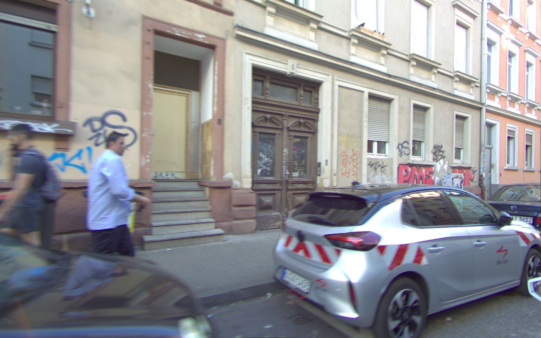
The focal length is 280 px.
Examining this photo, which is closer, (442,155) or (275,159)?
(275,159)

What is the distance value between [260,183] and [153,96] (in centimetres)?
301

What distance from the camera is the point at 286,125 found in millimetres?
6886

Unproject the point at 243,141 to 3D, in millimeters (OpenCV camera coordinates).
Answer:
(-643, -609, 6022)

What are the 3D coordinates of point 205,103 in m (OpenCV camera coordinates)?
(-1.47, -1.44, 6.11)

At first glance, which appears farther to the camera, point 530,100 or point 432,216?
point 530,100

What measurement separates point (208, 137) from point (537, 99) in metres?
19.5

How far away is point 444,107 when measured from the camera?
10.4 meters

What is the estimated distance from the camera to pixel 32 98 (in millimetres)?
8143

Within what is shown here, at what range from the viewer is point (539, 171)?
51.3 feet

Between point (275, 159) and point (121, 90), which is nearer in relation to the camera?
point (121, 90)

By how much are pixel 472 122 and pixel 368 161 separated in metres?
6.57

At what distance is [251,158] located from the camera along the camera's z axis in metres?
6.44

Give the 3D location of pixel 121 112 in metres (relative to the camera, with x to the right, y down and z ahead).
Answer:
(-2.66, -0.98, 4.86)

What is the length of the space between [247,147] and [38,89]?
22.8ft

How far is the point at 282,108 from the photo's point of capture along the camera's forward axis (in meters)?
6.81

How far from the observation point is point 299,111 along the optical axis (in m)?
7.11

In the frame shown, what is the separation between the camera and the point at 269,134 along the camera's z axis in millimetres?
6740

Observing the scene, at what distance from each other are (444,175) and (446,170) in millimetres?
972

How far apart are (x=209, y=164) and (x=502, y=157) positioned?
1413 cm

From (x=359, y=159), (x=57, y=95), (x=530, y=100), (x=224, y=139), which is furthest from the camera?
(x=530, y=100)

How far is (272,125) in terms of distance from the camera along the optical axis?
21.9ft

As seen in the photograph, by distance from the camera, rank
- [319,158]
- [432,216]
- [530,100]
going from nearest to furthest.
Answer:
[432,216] < [319,158] < [530,100]
